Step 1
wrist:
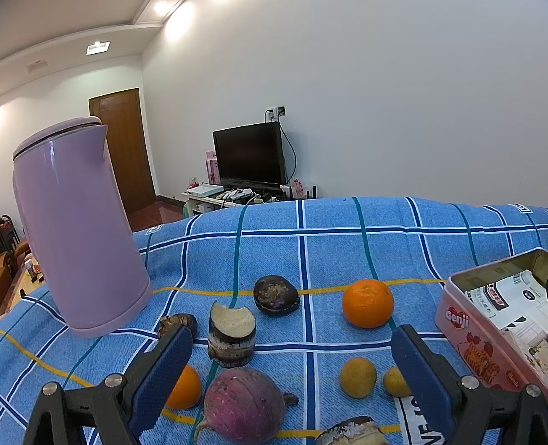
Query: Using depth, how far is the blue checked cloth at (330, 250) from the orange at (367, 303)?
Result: About 11.8 centimetres.
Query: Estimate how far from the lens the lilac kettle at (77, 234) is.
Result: Estimated at 21.9 centimetres.
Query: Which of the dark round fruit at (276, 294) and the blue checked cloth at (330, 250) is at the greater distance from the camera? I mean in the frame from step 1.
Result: The blue checked cloth, by depth.
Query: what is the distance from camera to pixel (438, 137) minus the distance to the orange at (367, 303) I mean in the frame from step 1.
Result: Roughly 82.0 centimetres.
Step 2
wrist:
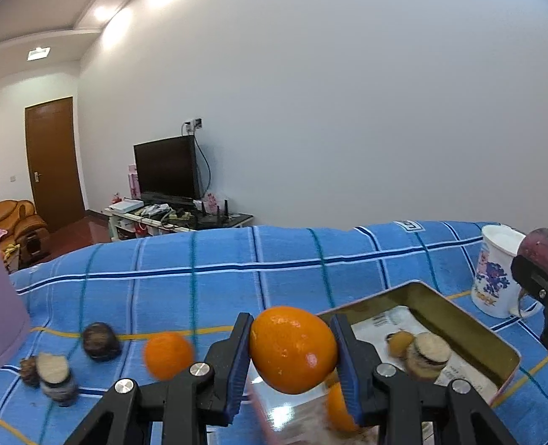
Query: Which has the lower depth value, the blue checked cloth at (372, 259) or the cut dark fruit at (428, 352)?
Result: That would be the cut dark fruit.
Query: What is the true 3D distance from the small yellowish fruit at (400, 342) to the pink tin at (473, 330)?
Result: I get 7.4 centimetres.
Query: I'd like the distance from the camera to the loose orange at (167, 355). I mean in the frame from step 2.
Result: Around 17.8 centimetres.
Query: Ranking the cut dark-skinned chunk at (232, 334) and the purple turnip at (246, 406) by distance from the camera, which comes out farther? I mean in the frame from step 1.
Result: The farther one is the cut dark-skinned chunk.
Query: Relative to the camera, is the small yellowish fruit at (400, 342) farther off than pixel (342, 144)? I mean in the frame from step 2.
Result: no
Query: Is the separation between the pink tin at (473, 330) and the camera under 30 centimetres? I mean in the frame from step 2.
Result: yes
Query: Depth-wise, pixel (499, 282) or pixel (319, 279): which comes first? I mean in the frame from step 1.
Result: Pixel (499, 282) is closer to the camera.
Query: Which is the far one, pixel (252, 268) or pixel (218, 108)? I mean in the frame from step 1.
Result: Pixel (218, 108) is the farther one.
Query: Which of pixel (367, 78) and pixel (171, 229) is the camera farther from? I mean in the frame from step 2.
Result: Pixel (171, 229) sits farther back.
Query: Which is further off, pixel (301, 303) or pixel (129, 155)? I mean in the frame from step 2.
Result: The more distant is pixel (129, 155).
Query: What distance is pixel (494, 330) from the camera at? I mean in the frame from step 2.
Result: Somewhere near 19.6 centimetres.
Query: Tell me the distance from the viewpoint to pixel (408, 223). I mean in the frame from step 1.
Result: Looks like 33.2 centimetres.
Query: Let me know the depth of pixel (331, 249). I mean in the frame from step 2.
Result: The depth is 31.1 centimetres.
